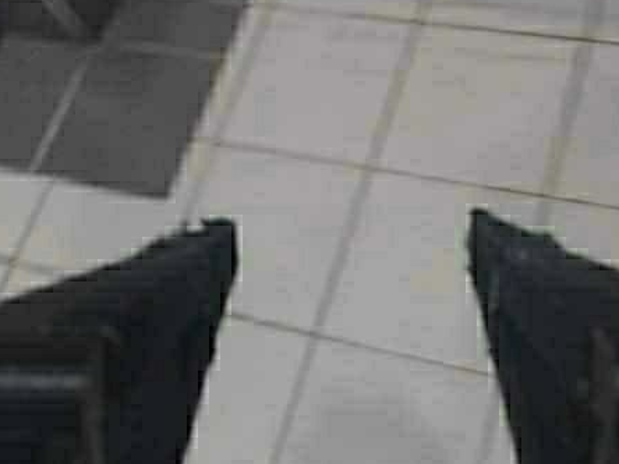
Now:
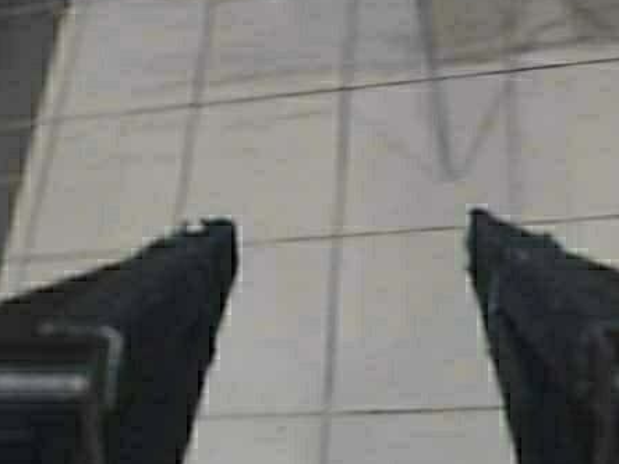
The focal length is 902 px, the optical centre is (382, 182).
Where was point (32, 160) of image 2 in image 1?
[239, 42]
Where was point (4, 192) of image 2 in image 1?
[205, 69]
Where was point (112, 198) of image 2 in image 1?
[315, 100]
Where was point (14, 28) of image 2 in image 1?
out of view
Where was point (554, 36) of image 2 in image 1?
out of view
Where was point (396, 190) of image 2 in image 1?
out of view
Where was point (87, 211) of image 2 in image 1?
[287, 107]
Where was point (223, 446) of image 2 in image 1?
[390, 386]
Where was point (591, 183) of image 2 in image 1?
out of view
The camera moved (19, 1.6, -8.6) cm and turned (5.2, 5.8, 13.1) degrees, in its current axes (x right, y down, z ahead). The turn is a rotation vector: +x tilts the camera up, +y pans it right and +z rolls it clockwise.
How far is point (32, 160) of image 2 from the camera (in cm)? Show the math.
In image 1: (239, 42)
Lens distortion: small
Corrected for the turn = (239, 42) rotated by (-5.2, -5.8, -13.1) degrees = (127, 169)
Parallax in x = 127 - 32 = 95 px
Pixels from centre = 127 - 382 = -255 px
Depth = (focal length * move right - pixels from centre * move ahead) / parallax = (902 * 19 - (-255) * (-8.6)) / 95 = (17138 - 2193) / 95 = 14945 / 95 = 157.3 cm
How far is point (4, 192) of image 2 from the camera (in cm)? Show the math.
In image 1: (205, 69)
Lens distortion: small
Corrected for the turn = (205, 69) rotated by (-5.2, -5.8, -13.1) degrees = (98, 203)
Parallax in x = 98 - 4 = 94 px
Pixels from centre = 98 - 382 = -284 px
Depth = (focal length * move right - pixels from centre * move ahead) / parallax = (902 * 19 - (-284) * (-8.6)) / 94 = (17138 - 2442.4) / 94 = 14695.6 / 94 = 156.3 cm
